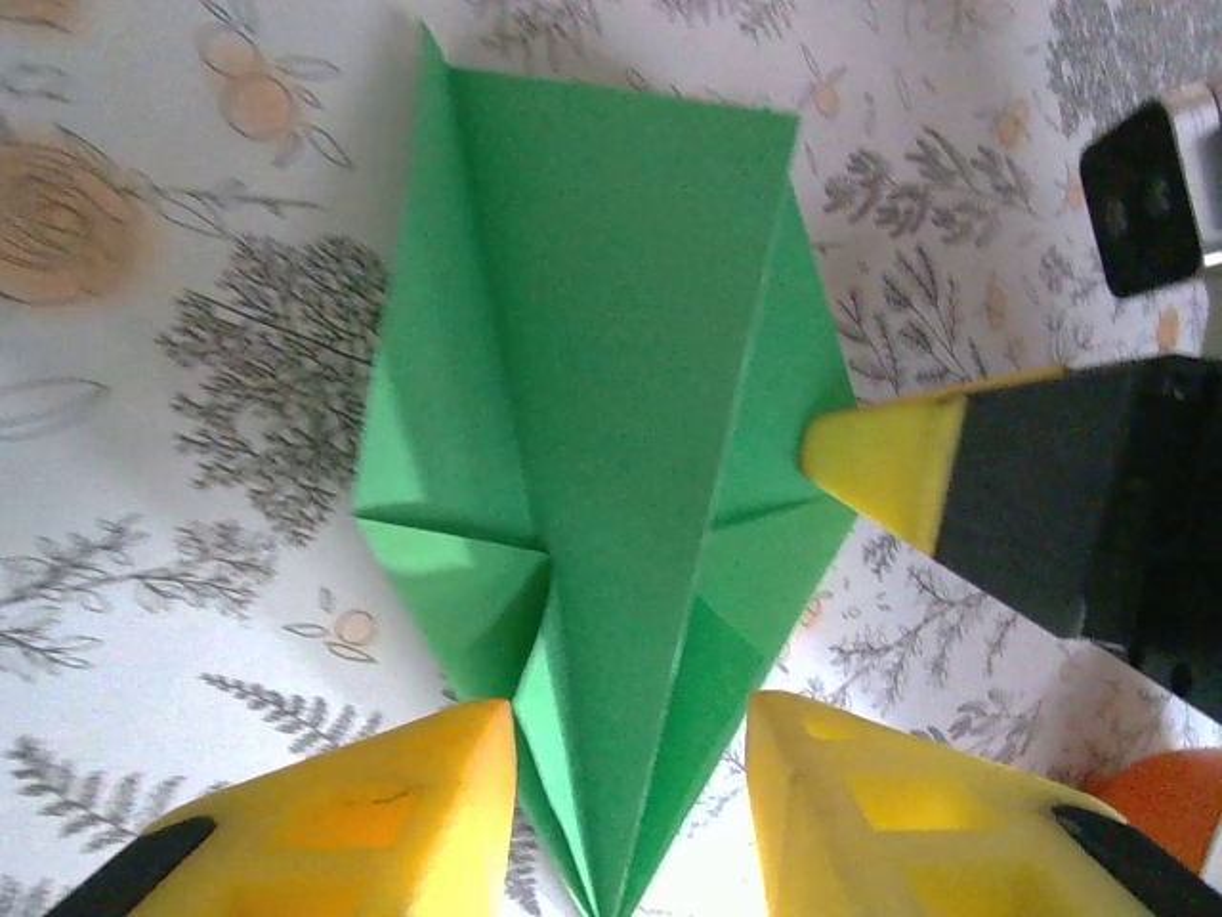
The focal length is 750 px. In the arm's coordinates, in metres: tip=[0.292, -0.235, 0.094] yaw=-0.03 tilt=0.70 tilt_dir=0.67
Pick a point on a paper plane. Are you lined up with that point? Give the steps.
Paper plane: at (611, 438)
Spot straight below the gripper: (451, 627)
Offset right in the picture ≈ 0.025 m
Offset up in the picture ≈ 0.038 m
Picture right, in the arm's axes = (cos(yaw), sin(yaw)) = (cos(-0.03), sin(-0.03)) = (1.000, -0.030)
Picture up, in the arm's axes = (-sin(yaw), cos(yaw)) = (0.030, 1.000)
Move = offset right × picture right + offset up × picture up = 0.025 × (1.000, -0.030) + 0.038 × (0.030, 1.000) = (0.026, 0.037) m
Goal = tip + move = (0.292, -0.235) + (0.026, 0.037) = (0.318, -0.198) m
Distance to move = √(0.026² + 0.037²) = 0.045 m
Lined up (within 0.02 m)? 0.045 ≥ 0.02, so no
